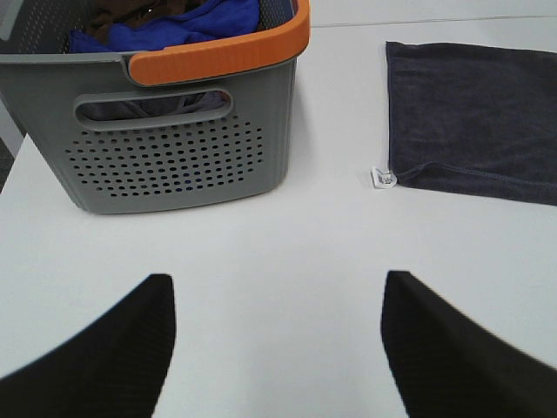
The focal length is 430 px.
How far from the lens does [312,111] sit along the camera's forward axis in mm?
558

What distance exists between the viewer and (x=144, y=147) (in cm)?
37.3

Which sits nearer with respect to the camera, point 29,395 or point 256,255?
point 29,395

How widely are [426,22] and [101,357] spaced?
75.2cm

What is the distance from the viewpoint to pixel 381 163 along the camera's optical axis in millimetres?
496

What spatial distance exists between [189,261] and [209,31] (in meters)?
0.325

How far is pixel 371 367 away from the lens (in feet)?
1.128

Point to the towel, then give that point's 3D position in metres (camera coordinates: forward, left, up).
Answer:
(474, 117), at (0.547, -0.250, 0.091)

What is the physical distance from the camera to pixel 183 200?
0.433 metres

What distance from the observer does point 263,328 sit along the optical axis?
1.199 ft

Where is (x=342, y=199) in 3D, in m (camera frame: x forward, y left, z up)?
(0.459, -0.070, -0.010)

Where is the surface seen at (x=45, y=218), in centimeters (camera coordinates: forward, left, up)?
(44.2, 23.6, -2.9)

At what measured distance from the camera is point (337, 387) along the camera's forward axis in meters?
0.334

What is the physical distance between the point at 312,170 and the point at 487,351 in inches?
16.25

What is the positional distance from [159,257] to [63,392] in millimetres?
358

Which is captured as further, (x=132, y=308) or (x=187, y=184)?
(x=187, y=184)

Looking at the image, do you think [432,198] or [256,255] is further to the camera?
[432,198]

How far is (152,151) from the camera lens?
1.224ft
